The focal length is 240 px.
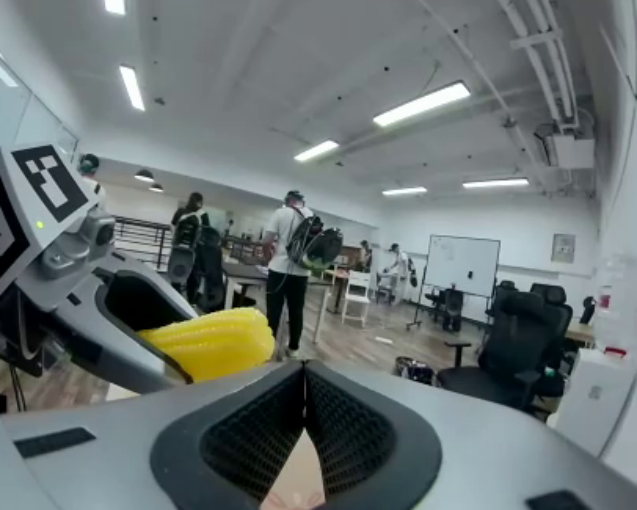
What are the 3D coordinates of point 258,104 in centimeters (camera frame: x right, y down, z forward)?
(-110.9, -274.5, 375.9)

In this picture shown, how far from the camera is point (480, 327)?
436.8cm

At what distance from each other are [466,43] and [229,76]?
3376mm

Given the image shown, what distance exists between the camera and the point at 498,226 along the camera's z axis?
434.6cm

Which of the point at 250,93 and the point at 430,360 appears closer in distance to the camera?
the point at 430,360

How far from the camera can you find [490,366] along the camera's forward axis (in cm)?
139.8

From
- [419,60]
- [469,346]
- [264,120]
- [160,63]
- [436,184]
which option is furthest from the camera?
[436,184]

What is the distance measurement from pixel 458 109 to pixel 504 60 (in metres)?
0.979

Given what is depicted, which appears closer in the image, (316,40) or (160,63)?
(316,40)

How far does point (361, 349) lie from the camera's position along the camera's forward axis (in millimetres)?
2799

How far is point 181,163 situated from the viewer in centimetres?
428.0

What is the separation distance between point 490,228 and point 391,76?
3.812 meters

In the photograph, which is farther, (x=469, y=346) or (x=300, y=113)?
(x=300, y=113)

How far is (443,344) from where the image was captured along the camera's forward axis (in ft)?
10.755

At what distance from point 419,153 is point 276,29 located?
10.919 ft

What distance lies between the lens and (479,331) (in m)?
4.097

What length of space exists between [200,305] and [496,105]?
14.113 feet

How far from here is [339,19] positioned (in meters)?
1.898

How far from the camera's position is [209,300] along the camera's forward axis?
2.100 metres

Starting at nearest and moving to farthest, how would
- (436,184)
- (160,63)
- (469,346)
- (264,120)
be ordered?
(469,346)
(160,63)
(264,120)
(436,184)

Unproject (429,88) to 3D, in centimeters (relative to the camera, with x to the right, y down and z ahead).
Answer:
(152.7, -225.8, 261.9)

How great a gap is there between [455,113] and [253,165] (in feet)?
12.992

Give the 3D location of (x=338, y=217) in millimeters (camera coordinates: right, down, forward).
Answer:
(466, -891, 5517)
